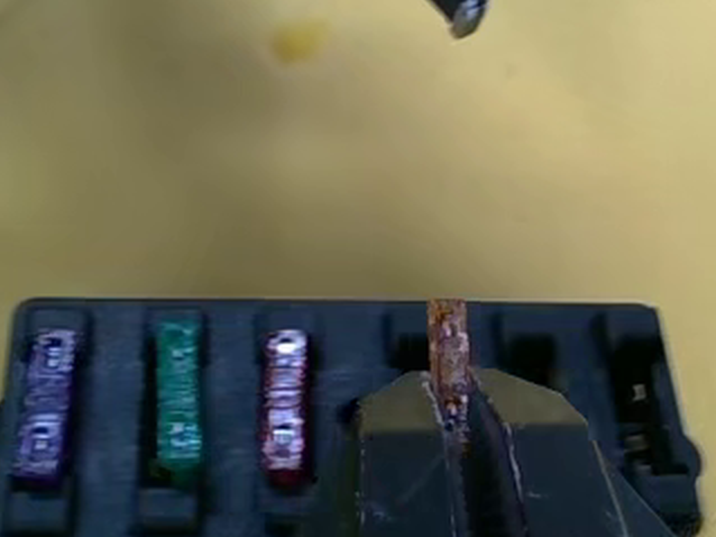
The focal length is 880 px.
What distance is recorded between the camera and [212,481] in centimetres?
11.2

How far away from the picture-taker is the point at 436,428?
0.079 m

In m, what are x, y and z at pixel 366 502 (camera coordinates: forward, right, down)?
(0.068, 0.001, 0.018)

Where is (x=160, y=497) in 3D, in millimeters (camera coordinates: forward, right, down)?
(108, -25, 29)

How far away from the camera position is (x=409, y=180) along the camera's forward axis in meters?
0.165

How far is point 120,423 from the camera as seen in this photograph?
0.373 feet

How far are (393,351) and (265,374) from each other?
0.71 inches

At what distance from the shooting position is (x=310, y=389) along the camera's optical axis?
4.70 inches

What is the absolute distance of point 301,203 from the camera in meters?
0.160

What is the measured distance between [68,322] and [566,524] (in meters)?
0.078

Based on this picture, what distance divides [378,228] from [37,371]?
0.219 ft

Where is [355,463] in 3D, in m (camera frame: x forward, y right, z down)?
(0.073, 0.000, 0.016)

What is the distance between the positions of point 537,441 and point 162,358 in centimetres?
5.9

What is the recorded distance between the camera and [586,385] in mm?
127

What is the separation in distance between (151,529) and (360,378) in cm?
3.4

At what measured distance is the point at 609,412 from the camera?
12.6 cm

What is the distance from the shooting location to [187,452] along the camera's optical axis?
0.109 metres

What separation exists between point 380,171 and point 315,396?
0.194ft
